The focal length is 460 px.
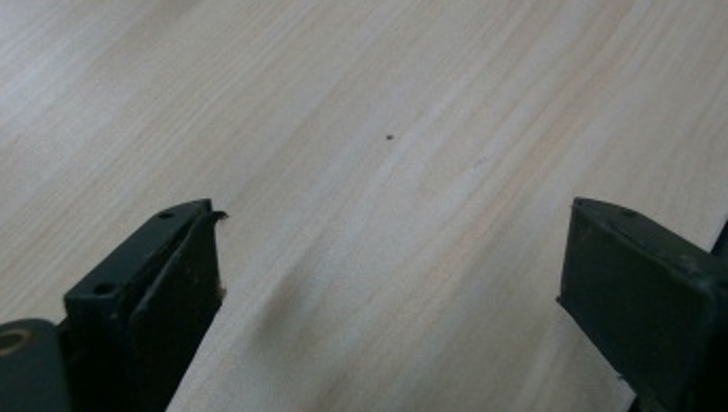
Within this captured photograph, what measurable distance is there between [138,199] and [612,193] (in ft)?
0.45

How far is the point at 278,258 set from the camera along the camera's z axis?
5.00 inches

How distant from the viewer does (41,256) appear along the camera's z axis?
0.442ft

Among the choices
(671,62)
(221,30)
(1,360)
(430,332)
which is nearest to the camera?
(1,360)

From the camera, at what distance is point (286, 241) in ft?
0.42

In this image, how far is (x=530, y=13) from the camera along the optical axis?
14.9 centimetres

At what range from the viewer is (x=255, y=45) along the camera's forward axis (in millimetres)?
156

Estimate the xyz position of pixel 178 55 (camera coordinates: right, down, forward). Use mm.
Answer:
(-65, -53, 158)

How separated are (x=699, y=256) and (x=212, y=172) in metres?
0.12

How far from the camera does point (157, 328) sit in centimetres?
7.0

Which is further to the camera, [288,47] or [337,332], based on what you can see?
[288,47]

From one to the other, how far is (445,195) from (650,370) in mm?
67

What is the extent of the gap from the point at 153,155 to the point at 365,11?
0.280ft

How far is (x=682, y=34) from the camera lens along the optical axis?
139mm

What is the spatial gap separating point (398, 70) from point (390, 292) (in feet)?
0.23

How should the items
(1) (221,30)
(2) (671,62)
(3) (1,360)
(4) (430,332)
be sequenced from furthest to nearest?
(1) (221,30) → (2) (671,62) → (4) (430,332) → (3) (1,360)

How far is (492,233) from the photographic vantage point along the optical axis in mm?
123

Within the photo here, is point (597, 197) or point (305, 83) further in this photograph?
point (305, 83)

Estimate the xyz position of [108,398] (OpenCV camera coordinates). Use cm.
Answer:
(-3.6, 2.8, 6.5)

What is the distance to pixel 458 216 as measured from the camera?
0.13m

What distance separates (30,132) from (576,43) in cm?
18.2

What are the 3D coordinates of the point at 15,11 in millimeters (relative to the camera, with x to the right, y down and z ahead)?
(-139, -78, 176)
